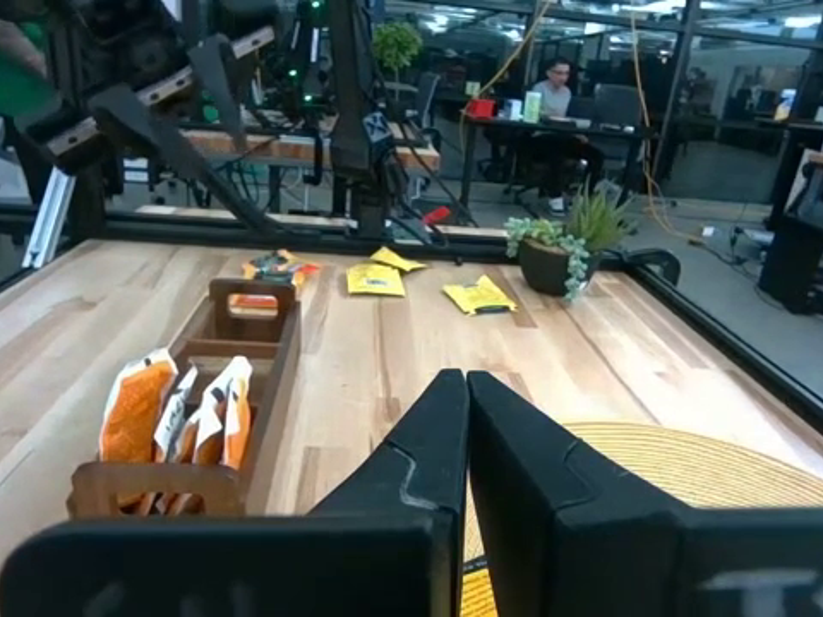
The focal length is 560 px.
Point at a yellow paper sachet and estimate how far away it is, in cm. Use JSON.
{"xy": [374, 280], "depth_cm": 65.4}
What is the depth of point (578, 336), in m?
0.578
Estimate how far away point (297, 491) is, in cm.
33.7
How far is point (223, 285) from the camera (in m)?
0.455
